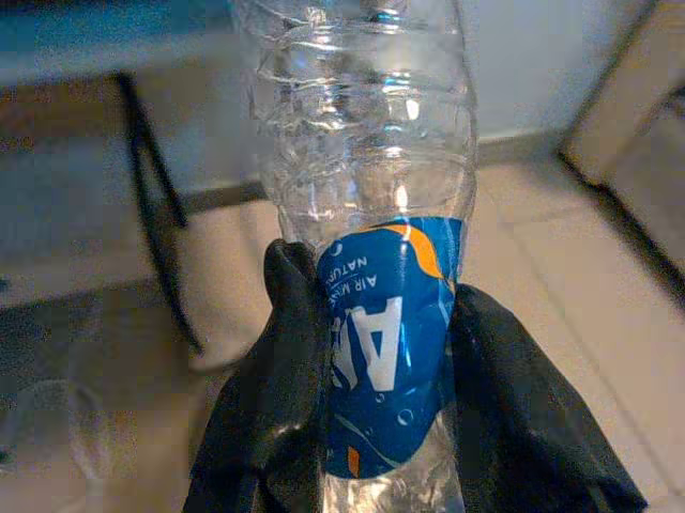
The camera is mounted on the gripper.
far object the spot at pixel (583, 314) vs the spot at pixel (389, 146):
the spot at pixel (583, 314)
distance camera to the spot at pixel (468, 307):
7 cm
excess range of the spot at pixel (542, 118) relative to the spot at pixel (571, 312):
13 cm
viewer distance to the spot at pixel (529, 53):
83 cm
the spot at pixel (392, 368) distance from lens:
7 cm
